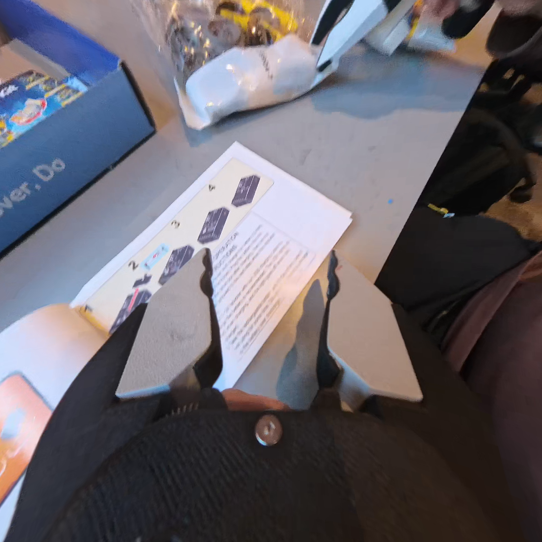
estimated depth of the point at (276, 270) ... 0.181 m
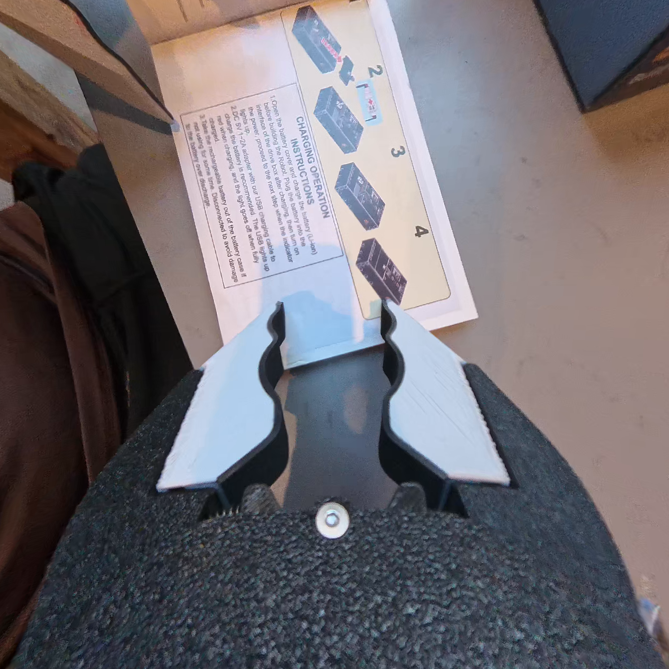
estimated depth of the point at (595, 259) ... 0.155 m
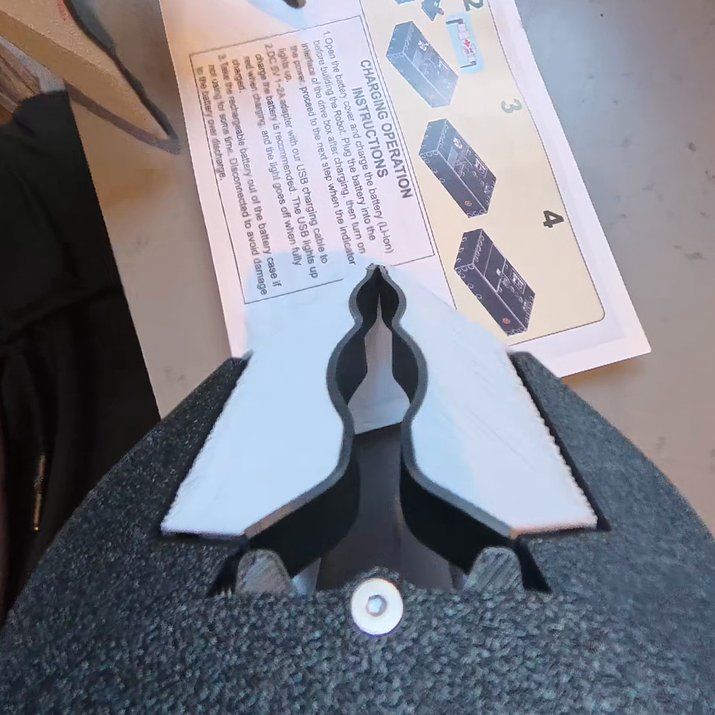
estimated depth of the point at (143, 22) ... 0.171 m
